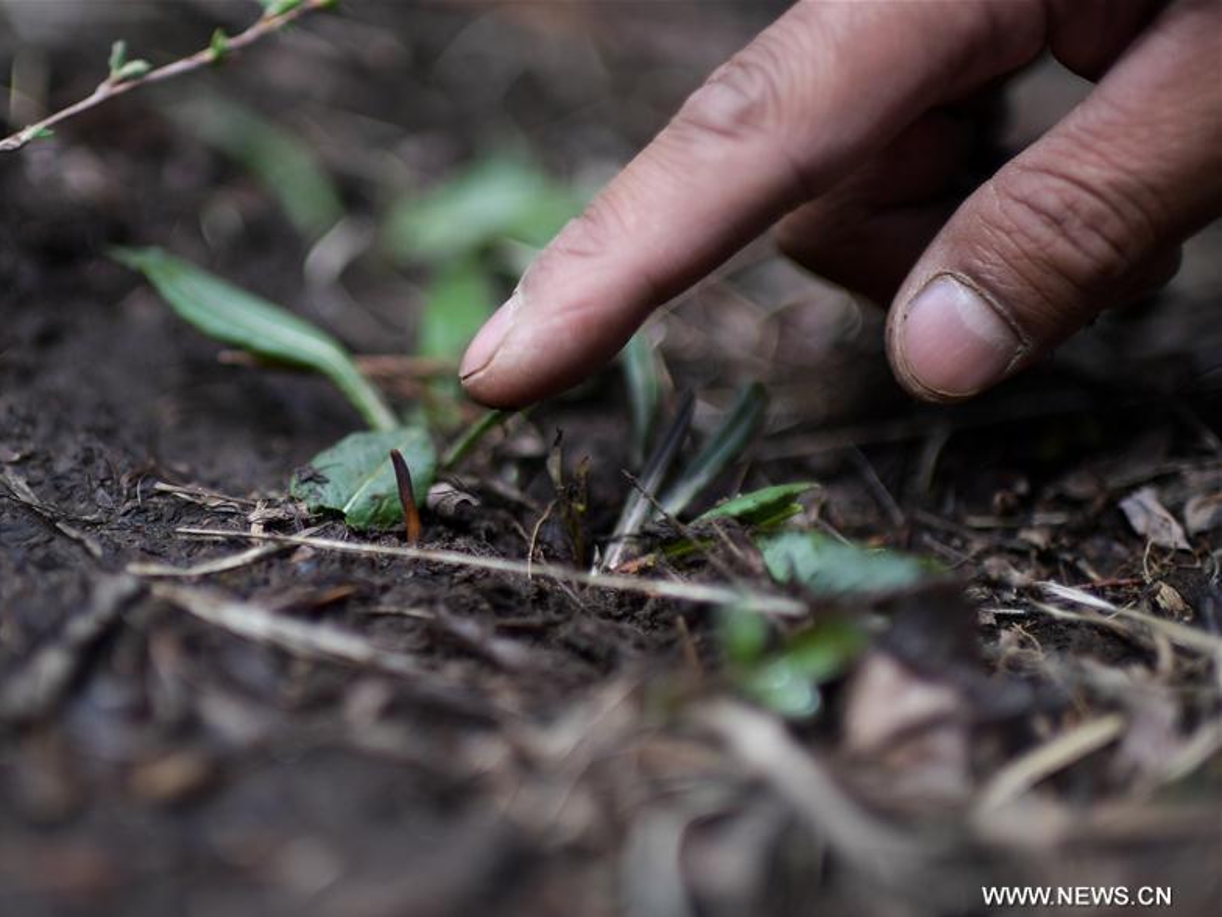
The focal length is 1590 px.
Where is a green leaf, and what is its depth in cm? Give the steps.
Location: (254, 326)
Edge pixels: (117, 248), (398, 420)
Size in pixels = sqrt((398 - 117)^2 + (420 - 248)^2) = 329 px
Physical size: about 4.9 cm
Distance = focal length * physical size / size in pixels = 1590 * 4.9 / 329 = 23.7 cm
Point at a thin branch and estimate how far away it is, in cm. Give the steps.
Location: (544, 573)
Edge pixels: (180, 531), (806, 605)
Size in pixels = sqrt((806 - 180)^2 + (605 - 531)^2) = 630 px
Physical size: about 7.0 cm
Distance = focal length * physical size / size in pixels = 1590 * 7.0 / 630 = 17.7 cm
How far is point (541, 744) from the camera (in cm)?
15.5
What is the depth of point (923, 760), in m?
0.156
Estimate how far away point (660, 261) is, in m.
0.210
